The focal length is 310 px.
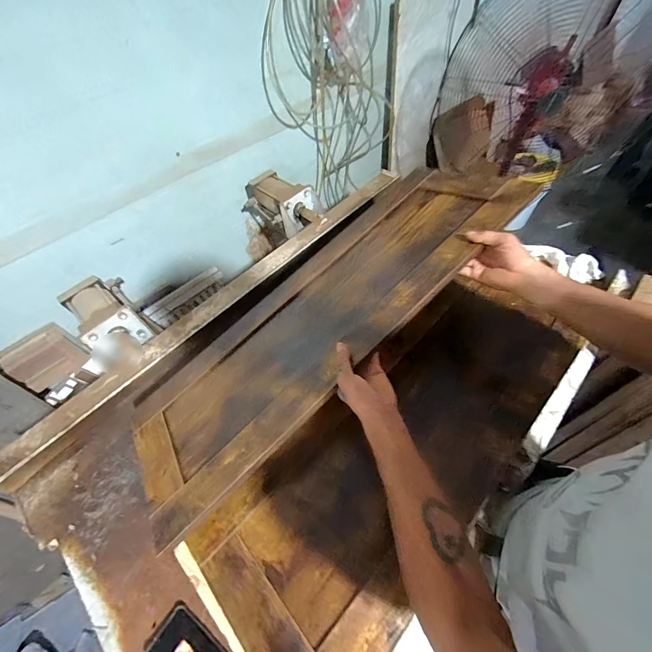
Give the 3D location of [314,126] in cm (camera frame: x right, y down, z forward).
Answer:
(-4.5, -77.2, 118.5)

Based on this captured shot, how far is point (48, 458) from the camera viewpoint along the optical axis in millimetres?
666

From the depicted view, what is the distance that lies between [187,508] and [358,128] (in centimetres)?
144.3

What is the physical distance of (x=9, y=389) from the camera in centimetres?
85.1

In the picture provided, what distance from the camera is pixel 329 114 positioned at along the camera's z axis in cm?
121.9

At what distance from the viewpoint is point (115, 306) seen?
83.8cm

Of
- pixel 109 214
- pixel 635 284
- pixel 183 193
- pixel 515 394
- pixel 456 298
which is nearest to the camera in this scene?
pixel 515 394

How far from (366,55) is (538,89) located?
603mm

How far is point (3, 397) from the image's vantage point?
84.9cm

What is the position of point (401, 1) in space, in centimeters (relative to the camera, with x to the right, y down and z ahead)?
(26.6, -114.3, 108.3)

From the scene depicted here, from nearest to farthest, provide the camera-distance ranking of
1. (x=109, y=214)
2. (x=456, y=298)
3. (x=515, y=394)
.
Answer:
(x=515, y=394) → (x=456, y=298) → (x=109, y=214)

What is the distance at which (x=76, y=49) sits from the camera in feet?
2.448

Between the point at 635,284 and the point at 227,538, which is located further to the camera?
the point at 635,284

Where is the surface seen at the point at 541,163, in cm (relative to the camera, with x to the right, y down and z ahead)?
(144.7, -109.2, 206.2)

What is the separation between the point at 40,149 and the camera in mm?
796

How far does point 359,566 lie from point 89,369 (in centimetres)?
103.8

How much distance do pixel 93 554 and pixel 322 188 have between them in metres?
1.494

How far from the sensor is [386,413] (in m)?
0.419

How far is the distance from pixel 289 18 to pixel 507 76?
2.447 ft

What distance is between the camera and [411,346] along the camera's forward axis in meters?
0.645

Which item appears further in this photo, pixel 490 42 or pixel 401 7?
pixel 401 7

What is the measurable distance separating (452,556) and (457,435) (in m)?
0.230
